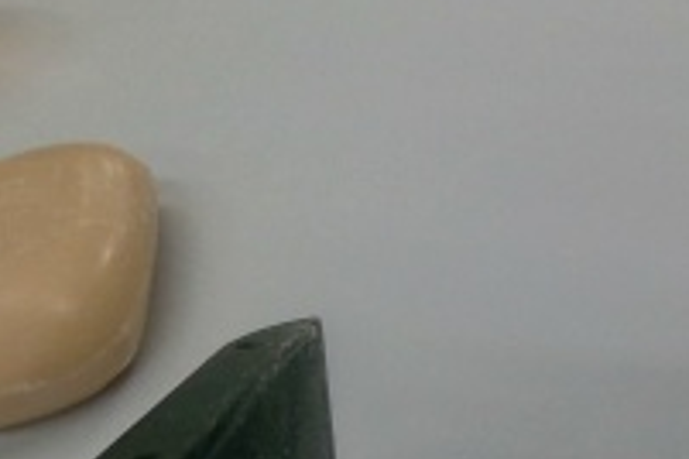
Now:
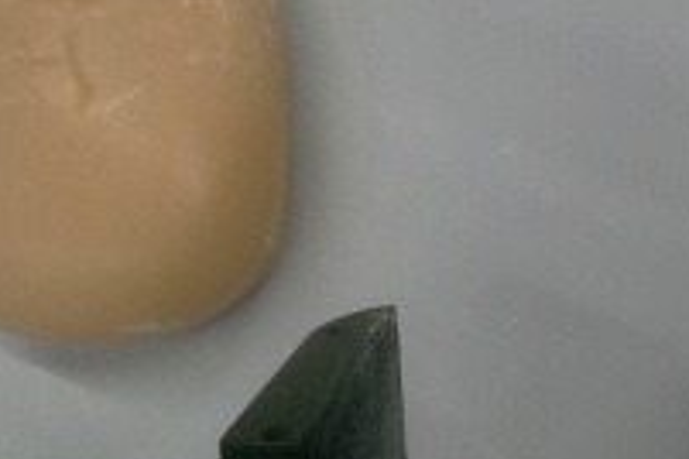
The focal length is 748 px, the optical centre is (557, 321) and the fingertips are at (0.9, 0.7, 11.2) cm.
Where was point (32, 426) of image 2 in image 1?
out of view
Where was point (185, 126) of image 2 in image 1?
[69, 257]
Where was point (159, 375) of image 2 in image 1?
[32, 453]
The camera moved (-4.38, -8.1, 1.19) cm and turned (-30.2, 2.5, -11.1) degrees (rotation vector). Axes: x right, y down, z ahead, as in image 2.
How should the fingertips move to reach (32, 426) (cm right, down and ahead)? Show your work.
In image 1: out of view, so can't triangulate
Depth by eye ≈ 12.1 cm
Right of the camera = (x − centre x) × depth ÷ focal length = (32 − 557) × 12.1 ÷ 748 = -8.5 cm
Down from the camera = (y − centre y) × depth ÷ focal length = (426 − 321) × 12.1 ÷ 748 = 1.7 cm
From the fingertips = (right, down, depth) − fingertips = (-8.5, 1.7, 12.1) − (0.9, 0.7, 11.2) = (-9.4, 1.0, 0.9) cm
Between the fingers? no
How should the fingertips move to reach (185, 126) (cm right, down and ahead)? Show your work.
In image 1: (69, 257)
Lens distortion: small
Corrected for the turn = (69, 257) rotated by (30.2, -2.5, 11.1) degrees = (-47, -355)
Shift in y = -355 − 126 = -481 px
Pixels from centre = -355 − 321 = -676 px
Depth = (focal length × move down − pixels from centre × move ahead) ÷ shift = (748 × (-8.1) − (-676) × 1.19) ÷ (-481) = (-6058.8 − (-804.44)) ÷ (-481) = -5254.36 ÷ (-481) = 10.9 cm
Right of the camera = (x − centre x) × depth ÷ focal length = (185 − 557) × 10.9 ÷ 748 = -5.4 cm
Down from the camera = (y − centre y) × depth ÷ focal length = (126 − 321) × 10.9 ÷ 748 = -2.8 cm
From the fingertips = (right, down, depth) − fingertips = (-5.4, -2.8, 10.9) − (0.9, 0.7, 11.2) = (-6.3, -3.5, -0.3) cm
Between the fingers? no
